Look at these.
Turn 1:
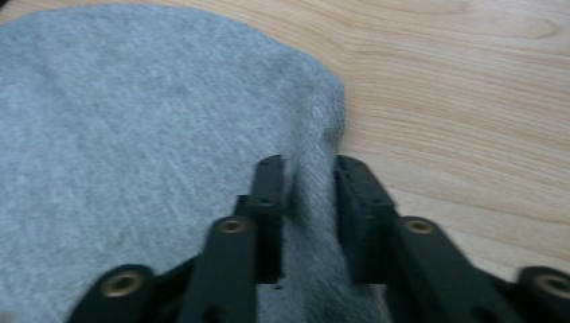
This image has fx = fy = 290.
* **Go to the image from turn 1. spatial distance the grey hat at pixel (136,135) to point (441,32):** 5.7 inches.
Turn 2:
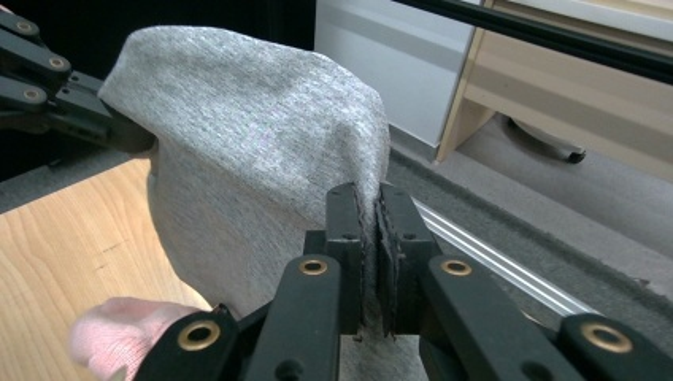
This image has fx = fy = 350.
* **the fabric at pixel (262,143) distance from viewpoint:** 5.0 inches.
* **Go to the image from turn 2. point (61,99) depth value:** 5.6 inches.
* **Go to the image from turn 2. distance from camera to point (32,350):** 12.9 inches.
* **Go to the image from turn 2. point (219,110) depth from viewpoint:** 5.2 inches.
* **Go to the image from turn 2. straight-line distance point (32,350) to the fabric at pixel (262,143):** 14.6 inches.
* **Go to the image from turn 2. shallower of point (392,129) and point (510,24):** Point (510,24).
